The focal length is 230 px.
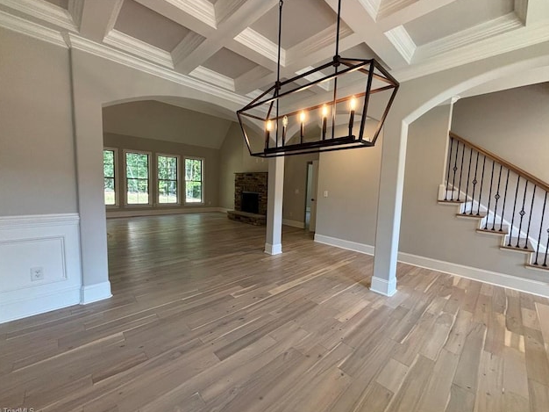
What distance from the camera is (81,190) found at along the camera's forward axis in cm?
249

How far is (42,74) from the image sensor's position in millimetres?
2238

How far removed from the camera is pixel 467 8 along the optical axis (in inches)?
74.9

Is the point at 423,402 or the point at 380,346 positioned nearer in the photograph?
the point at 423,402

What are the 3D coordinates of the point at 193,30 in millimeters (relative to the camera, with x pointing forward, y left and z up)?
(2160, 767, 1657)

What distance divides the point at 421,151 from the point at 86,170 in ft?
16.1

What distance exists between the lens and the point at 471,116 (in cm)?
423

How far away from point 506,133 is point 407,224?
2199 mm

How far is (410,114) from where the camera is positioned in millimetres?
2742

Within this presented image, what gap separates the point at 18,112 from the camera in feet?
7.04

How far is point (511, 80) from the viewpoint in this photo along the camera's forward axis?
287 centimetres

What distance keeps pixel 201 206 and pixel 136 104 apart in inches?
183

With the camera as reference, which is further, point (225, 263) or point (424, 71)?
point (225, 263)

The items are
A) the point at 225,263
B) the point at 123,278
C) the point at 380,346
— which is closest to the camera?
the point at 380,346

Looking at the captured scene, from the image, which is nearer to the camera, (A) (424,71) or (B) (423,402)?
(B) (423,402)

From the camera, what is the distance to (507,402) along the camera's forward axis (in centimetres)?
152

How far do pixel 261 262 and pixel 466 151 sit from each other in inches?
165

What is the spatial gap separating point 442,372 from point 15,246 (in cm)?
392

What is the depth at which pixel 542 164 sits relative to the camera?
11.8 feet

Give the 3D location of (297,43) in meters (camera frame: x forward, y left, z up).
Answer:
(2.53, -0.26, 1.80)

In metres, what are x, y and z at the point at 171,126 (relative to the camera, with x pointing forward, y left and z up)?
(8.79, 3.96, 3.07)

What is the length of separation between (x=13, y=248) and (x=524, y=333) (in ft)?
16.6

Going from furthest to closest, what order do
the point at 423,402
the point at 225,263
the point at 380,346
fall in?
the point at 225,263 > the point at 380,346 > the point at 423,402
